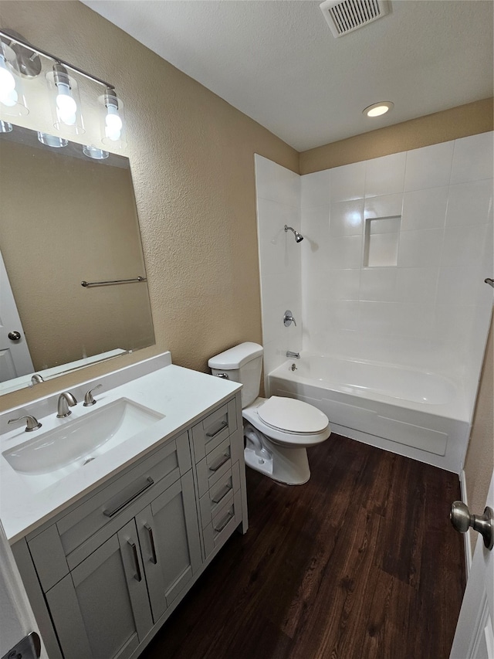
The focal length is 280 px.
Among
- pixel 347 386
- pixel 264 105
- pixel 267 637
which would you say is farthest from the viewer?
pixel 347 386

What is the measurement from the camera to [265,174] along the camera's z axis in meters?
2.14

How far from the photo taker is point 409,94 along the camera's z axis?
176 centimetres

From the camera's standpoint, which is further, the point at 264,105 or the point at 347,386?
the point at 347,386

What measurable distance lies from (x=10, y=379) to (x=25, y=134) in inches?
33.8

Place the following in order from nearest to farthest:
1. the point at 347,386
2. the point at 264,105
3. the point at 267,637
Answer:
the point at 267,637, the point at 264,105, the point at 347,386

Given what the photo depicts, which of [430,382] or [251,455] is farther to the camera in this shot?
[430,382]

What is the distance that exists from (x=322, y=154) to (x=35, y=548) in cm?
299

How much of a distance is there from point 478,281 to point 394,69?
147 centimetres

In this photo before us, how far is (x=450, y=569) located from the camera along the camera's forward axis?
127 cm

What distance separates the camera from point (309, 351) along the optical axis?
117 inches

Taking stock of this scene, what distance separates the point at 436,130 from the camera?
202cm

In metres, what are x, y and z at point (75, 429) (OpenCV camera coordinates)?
(-0.64, 0.37, 1.05)

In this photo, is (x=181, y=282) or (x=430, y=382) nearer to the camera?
(x=181, y=282)

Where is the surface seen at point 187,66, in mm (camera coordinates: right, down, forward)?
(-301, -1319, 1426)

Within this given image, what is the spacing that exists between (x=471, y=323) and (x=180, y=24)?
2511mm

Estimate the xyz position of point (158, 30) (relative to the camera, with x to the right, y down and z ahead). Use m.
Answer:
(-0.38, -1.27, 1.21)

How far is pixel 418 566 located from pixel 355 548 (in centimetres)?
27

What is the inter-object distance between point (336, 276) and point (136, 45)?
2.08 m

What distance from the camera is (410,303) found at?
2357mm

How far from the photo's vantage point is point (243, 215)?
1.97 m

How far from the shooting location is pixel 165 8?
111cm

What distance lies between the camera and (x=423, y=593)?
1.19 metres
